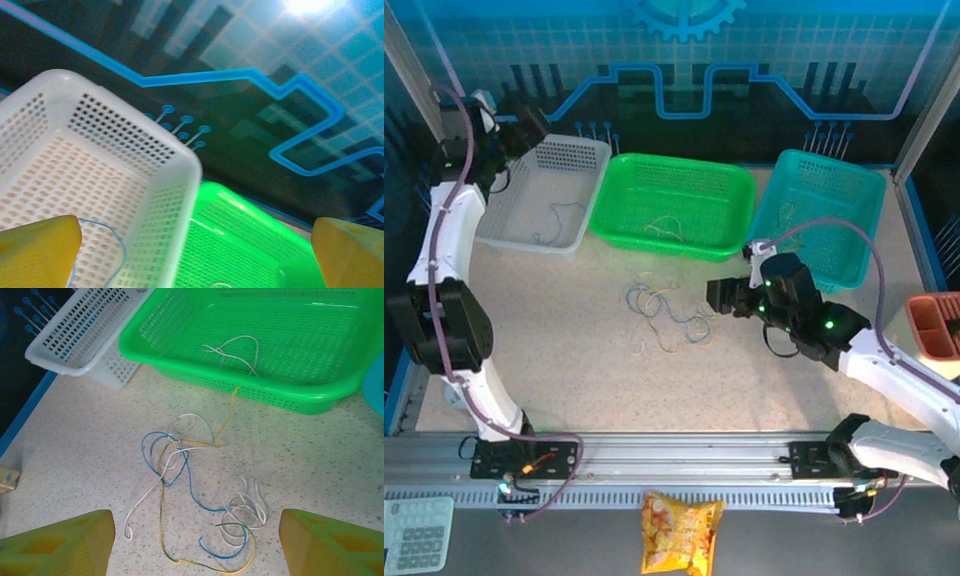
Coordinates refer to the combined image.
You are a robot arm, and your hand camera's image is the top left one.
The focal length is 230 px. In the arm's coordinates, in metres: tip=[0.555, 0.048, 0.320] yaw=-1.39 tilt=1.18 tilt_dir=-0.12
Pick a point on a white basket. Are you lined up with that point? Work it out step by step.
White basket: pixel (90, 162)
Going straight down, the gripper lands at: (58, 279)
Gap right in the picture: about -0.005 m, after correcting for the viewing angle (in raw pixels, the point is right of the landing spot)
Gap up in the picture: about 0.166 m
Picture right, in the arm's axes = (cos(yaw), sin(yaw)) = (cos(-1.39), sin(-1.39)) = (0.180, -0.984)
Picture up, in the arm's axes = (-sin(yaw), cos(yaw)) = (0.984, 0.180)
Move = gap right * picture right + gap up * picture up = -0.005 * (0.180, -0.984) + 0.166 * (0.984, 0.180) = (0.162, 0.035) m
Goal = tip + move = (0.555, 0.048) + (0.162, 0.035) = (0.717, 0.083) m
Length of the move = sqrt(0.162^2 + 0.035^2) = 0.166 m
Lined up (within 0.02 m)? 0.166 >= 0.02, so no
